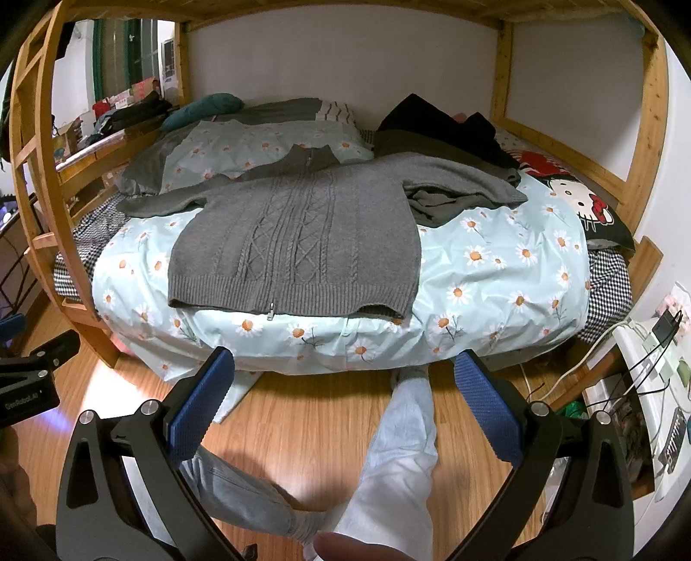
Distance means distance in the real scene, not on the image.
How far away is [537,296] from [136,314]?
3.212 feet

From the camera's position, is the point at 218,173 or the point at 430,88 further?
the point at 430,88

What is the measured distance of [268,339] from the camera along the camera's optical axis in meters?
0.532

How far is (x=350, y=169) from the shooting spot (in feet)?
2.495

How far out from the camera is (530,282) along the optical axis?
1.714ft

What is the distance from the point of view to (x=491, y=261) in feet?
1.777

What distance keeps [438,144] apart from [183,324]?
93.2 cm

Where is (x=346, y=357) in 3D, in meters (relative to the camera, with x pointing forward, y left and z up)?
(0.573, 0.004, -0.169)

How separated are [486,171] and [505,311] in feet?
1.577

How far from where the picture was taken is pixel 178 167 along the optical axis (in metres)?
0.781

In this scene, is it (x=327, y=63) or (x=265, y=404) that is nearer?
(x=265, y=404)

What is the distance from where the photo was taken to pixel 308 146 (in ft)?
2.805

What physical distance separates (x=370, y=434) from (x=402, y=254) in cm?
58.2

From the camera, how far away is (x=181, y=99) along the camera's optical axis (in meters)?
1.105

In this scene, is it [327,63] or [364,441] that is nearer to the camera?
[364,441]

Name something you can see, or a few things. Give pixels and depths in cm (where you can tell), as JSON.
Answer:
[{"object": "cartoon-cat pillow", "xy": [579, 199]}, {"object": "grey cable-knit zip sweater", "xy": [298, 246]}, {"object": "daisy-print quilt", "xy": [497, 276], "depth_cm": 53.5}]

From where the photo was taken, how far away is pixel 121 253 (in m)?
0.538

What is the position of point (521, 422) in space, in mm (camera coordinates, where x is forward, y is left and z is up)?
(63, -56, -46)
